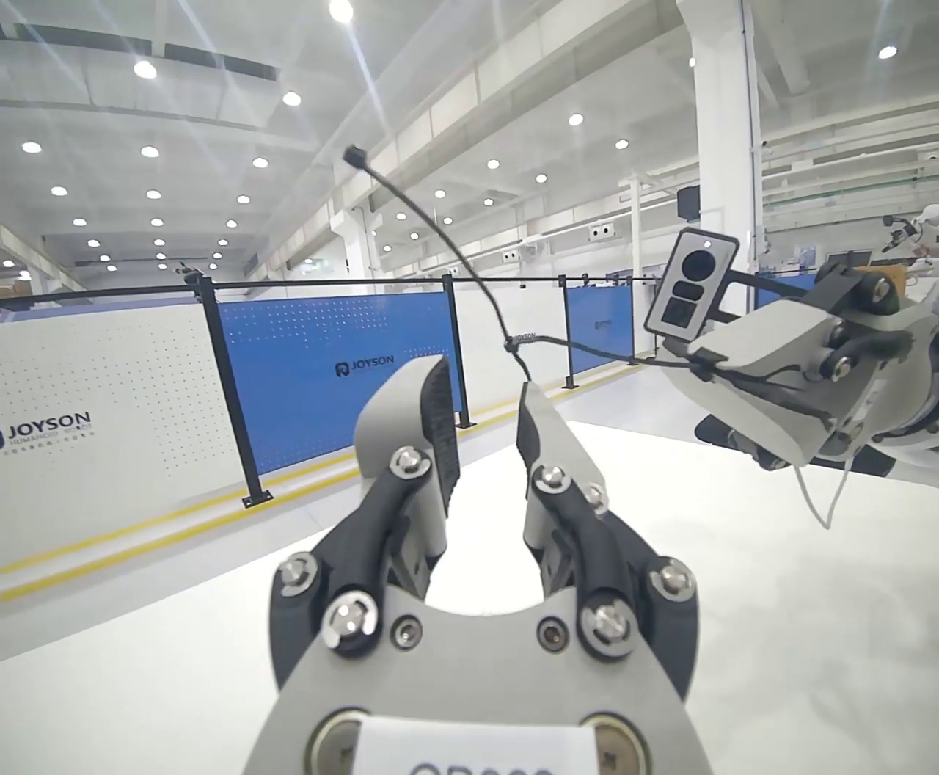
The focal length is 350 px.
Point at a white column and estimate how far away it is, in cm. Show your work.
Location: (719, 25)
Opposite edges: (699, 138), (759, 131)
Size in the image = sqrt((759 - 699)^2 + (138 - 131)^2) = 60 px
Actual size ≈ 64.3 cm
Distance = focal length * actual size / size in the image = 350 * 64.3 / 60 = 375.1 cm
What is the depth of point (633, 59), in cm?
430.4
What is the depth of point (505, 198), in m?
5.645
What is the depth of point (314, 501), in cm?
182.4
